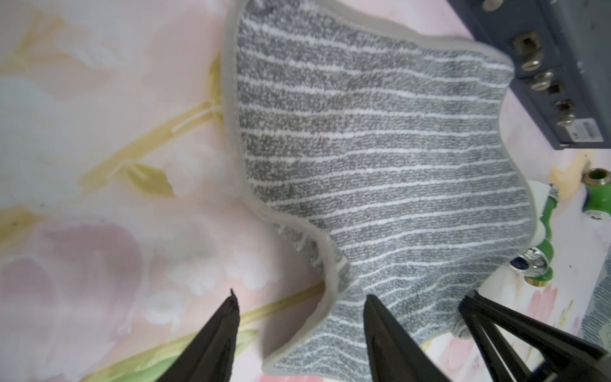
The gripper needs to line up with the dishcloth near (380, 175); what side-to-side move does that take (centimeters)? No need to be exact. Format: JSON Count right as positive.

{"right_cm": 5}

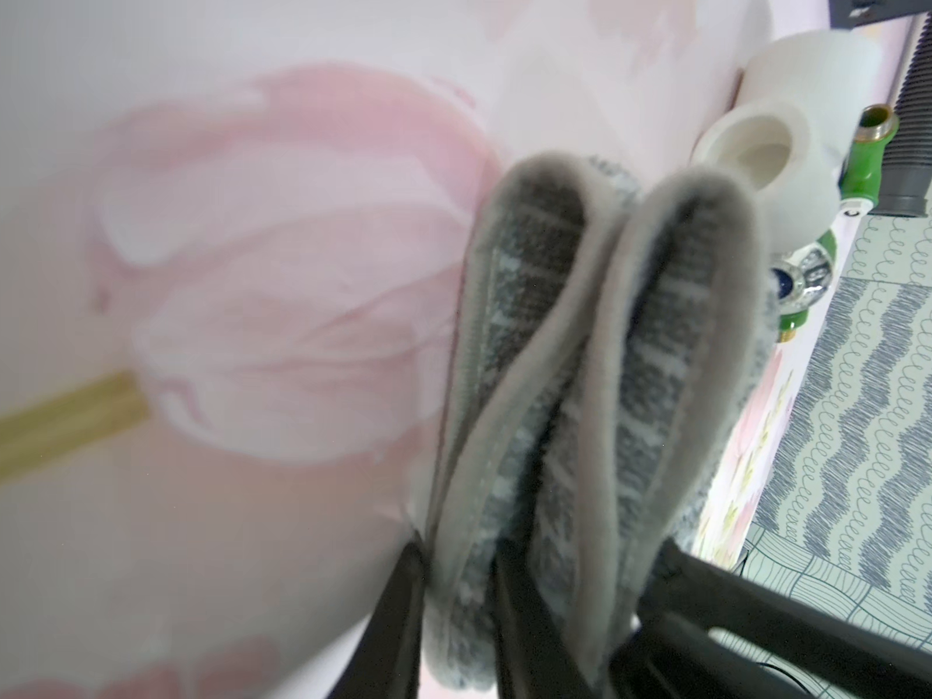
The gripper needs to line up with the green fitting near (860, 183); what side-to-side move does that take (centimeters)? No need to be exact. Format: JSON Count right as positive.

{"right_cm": 33}

